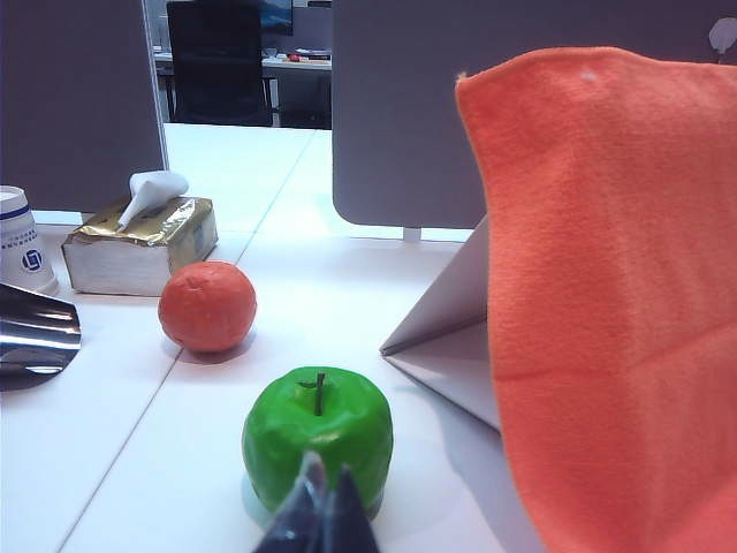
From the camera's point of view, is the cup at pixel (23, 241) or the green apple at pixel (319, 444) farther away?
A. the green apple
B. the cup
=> B. the cup
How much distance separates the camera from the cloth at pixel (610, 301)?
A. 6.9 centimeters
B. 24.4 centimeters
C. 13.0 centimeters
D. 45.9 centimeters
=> B. 24.4 centimeters
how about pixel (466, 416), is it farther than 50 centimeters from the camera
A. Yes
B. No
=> B. No
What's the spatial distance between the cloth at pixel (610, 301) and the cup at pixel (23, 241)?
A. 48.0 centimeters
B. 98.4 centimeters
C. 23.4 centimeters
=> A. 48.0 centimeters
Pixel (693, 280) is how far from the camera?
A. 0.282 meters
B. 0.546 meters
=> A. 0.282 meters
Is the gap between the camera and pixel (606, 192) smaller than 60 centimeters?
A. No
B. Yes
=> B. Yes
